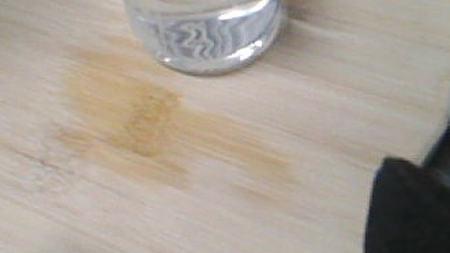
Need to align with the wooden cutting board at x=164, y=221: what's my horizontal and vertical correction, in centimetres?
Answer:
0.2 centimetres to the left; 2.9 centimetres down.
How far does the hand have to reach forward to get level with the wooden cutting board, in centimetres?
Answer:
~3.7 centimetres.
